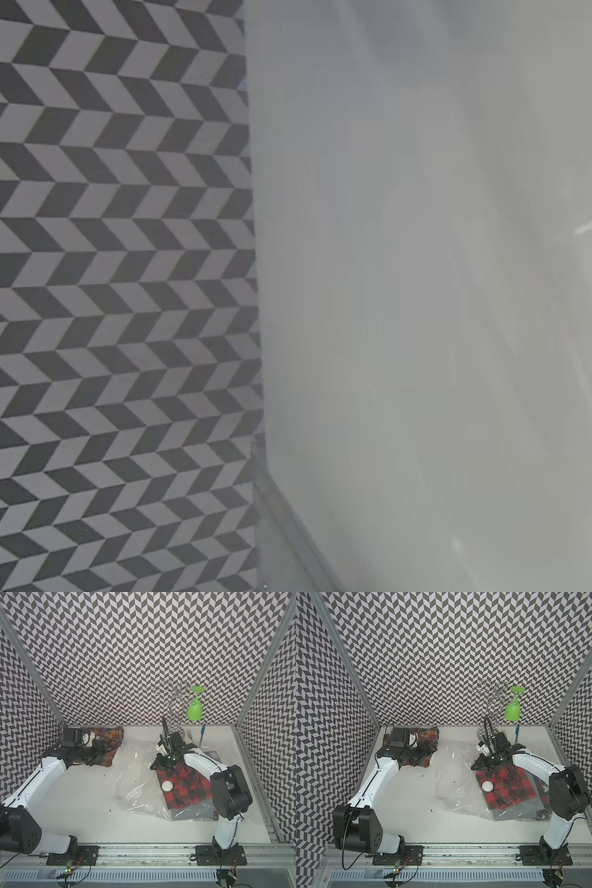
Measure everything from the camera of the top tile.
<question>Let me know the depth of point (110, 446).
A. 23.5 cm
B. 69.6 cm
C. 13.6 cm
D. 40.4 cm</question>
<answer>B</answer>
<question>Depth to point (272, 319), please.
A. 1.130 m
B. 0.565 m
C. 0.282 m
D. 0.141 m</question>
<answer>B</answer>
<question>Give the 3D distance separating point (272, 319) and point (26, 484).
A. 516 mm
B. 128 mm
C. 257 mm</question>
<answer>C</answer>
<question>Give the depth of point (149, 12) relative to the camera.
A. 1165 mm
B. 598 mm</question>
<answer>B</answer>
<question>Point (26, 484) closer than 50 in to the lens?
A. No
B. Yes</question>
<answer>B</answer>
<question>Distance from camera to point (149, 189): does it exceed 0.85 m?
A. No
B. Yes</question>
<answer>A</answer>
